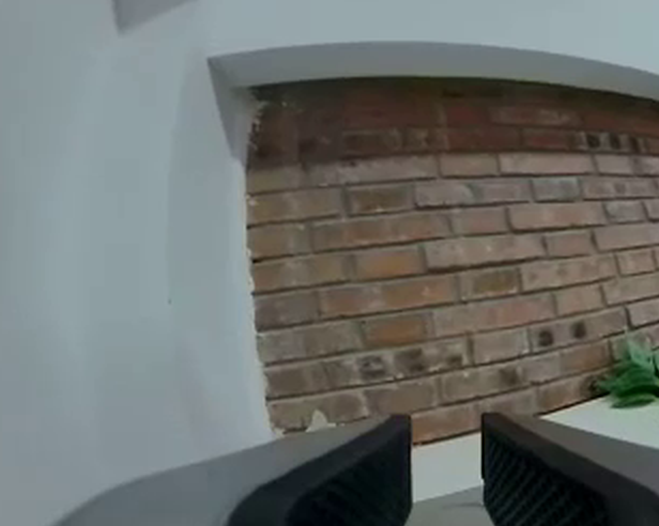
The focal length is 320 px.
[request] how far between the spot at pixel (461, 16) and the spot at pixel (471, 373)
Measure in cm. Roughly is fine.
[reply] about 63 cm
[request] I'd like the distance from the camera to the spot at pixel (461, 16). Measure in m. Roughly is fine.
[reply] about 0.44 m
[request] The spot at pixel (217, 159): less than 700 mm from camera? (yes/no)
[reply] yes
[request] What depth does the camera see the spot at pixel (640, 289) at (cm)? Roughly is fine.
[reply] about 47 cm
